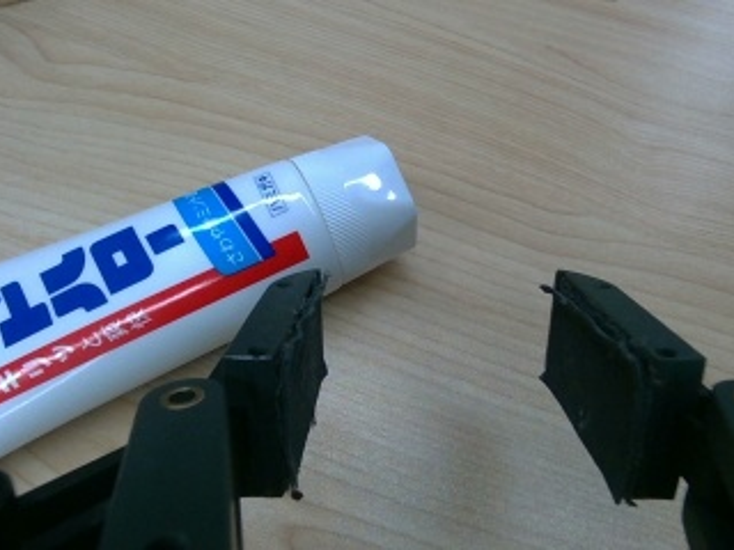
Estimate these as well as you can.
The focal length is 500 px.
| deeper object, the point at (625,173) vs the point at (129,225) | the point at (625,173) |
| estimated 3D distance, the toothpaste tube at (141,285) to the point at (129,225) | 1.8cm |
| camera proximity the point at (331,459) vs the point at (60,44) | the point at (331,459) |
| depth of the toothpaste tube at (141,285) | 12.1cm |
